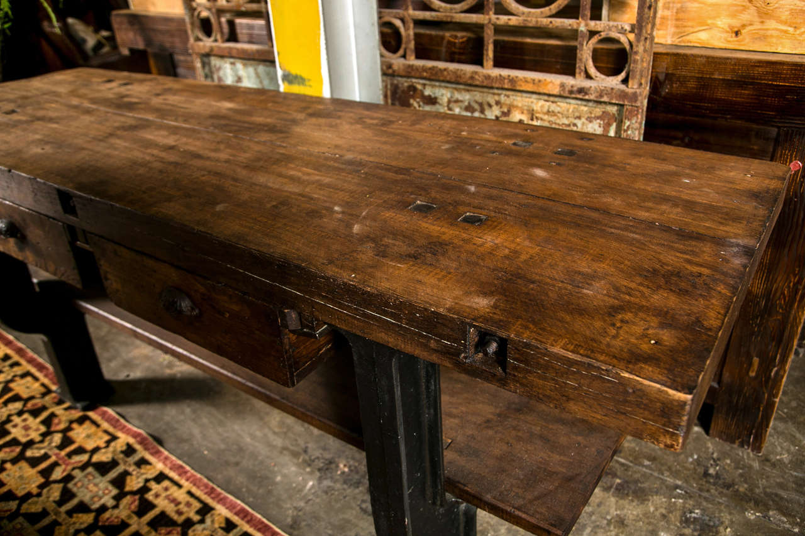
- more distant of the lower wooden shelf / the iron vise hardware at [485, 350]: lower wooden shelf
